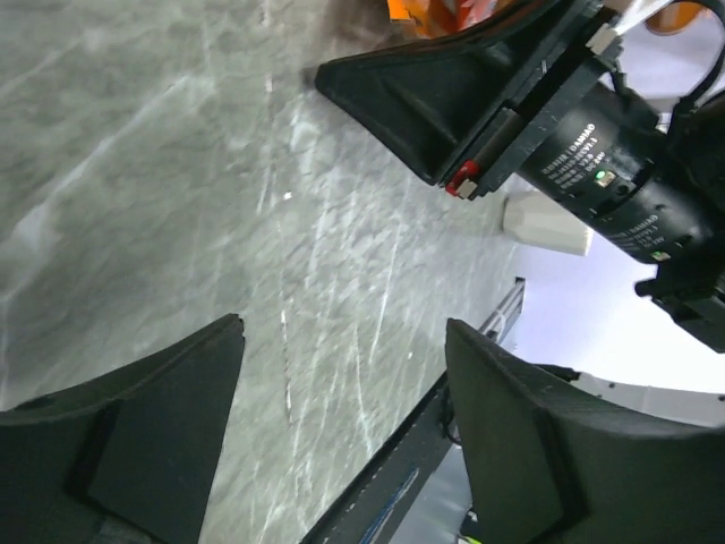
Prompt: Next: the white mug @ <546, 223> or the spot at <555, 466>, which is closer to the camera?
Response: Comparing the white mug @ <546, 223> and the spot at <555, 466>, the smaller distance from the camera belongs to the spot at <555, 466>.

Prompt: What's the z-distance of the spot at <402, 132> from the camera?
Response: The spot at <402, 132> sits 22.3 cm from the camera.

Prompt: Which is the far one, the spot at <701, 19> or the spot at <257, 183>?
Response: Of the pair the spot at <701, 19> and the spot at <257, 183>, the one farther out is the spot at <701, 19>.

